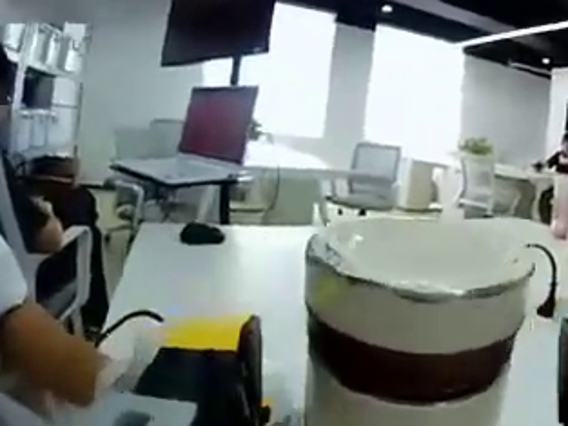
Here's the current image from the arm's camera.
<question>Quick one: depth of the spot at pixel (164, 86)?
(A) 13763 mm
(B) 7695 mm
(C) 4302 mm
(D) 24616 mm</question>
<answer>(C)</answer>
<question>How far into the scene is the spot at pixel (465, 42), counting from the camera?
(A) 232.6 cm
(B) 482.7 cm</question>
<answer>(B)</answer>
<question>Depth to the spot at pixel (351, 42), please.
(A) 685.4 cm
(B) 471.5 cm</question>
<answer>(B)</answer>
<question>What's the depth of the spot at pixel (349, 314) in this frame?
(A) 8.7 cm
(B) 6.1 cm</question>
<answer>(A)</answer>
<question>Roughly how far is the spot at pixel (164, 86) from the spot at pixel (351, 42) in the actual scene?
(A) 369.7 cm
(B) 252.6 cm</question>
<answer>(B)</answer>
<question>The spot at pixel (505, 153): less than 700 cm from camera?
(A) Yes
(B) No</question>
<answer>(A)</answer>
